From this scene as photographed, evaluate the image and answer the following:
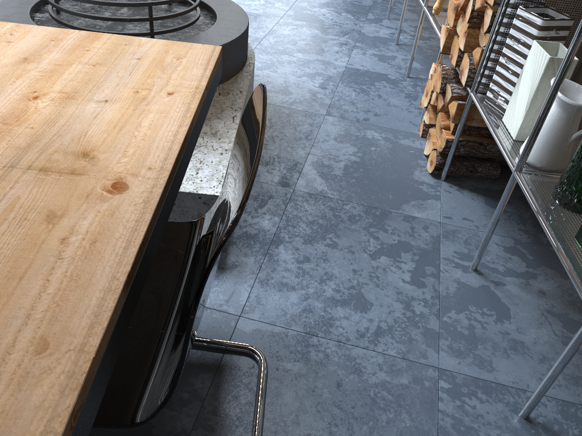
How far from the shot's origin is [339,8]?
13.4 ft

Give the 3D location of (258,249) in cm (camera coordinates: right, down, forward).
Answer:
(-11, 11, 177)

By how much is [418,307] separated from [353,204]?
0.55 meters

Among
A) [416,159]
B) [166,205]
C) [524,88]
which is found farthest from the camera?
[416,159]

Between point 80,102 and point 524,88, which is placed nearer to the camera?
point 80,102

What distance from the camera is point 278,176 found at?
6.99ft

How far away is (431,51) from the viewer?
3.51 meters

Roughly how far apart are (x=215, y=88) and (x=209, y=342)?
2.28ft

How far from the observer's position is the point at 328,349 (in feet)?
4.80

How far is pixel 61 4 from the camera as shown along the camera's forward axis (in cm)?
238

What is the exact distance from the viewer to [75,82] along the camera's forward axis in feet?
3.42

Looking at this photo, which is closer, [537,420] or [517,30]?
[537,420]

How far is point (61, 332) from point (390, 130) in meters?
2.20

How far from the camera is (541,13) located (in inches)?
69.0

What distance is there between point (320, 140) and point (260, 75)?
761mm

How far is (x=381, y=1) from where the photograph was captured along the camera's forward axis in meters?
4.38

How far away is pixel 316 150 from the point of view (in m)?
2.33

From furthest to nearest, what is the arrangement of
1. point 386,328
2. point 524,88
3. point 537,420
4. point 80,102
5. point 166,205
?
point 524,88 → point 386,328 → point 537,420 → point 80,102 → point 166,205

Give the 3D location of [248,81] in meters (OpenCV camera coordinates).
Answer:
(-0.19, -0.61, 2.25)

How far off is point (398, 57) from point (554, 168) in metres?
2.05

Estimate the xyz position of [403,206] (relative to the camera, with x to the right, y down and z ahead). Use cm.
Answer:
(46, -4, 205)

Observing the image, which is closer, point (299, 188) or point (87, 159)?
point (87, 159)

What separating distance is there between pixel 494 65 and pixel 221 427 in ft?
5.26
